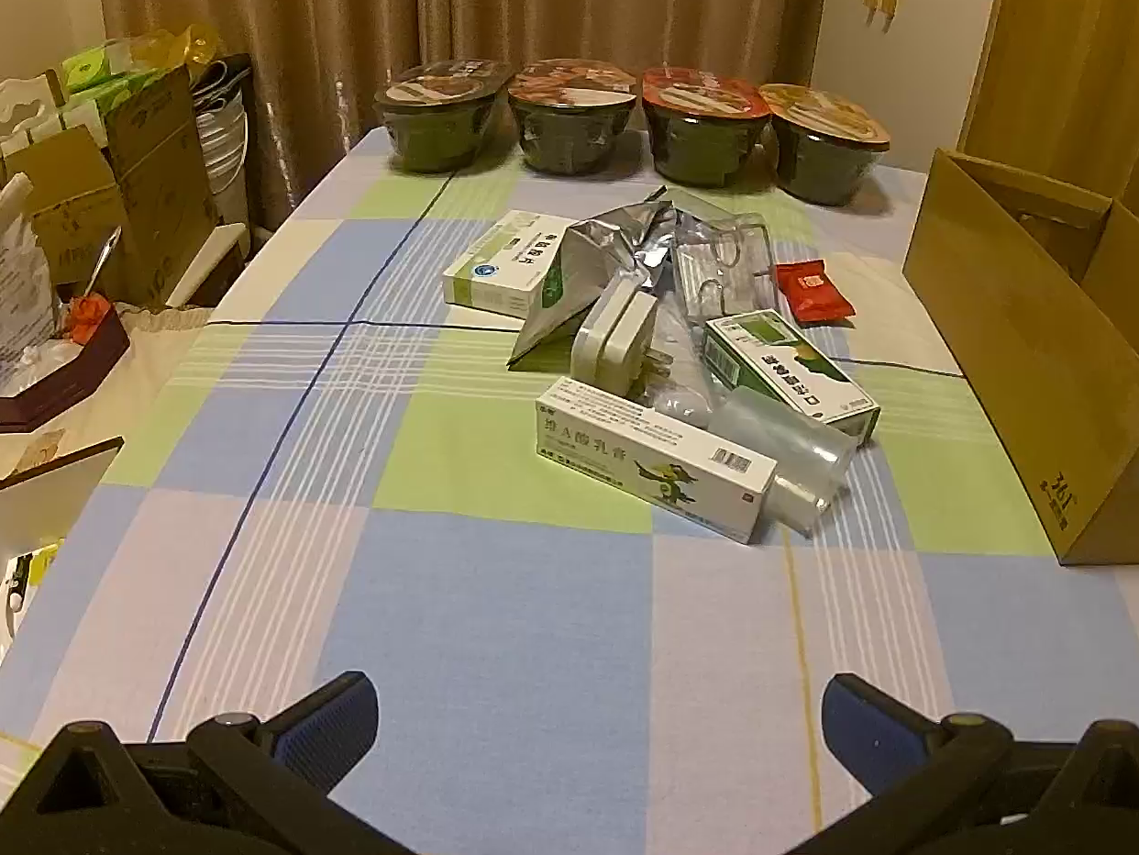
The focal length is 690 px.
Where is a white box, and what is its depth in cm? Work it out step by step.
Location: (642, 452)
Opposite edges: (536, 408), (761, 502)
Size in the image = √((761 - 536)² + (502 - 408)²) = 244 px
Actual size ≈ 12.4 cm
Depth = focal length · actual size / size in the image = 690 · 12.4 / 244 = 35.1 cm
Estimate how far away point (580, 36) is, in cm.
113.8
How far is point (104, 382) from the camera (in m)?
0.746
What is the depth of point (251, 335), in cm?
43.4
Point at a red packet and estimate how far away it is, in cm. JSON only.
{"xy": [815, 298], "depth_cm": 48.3}
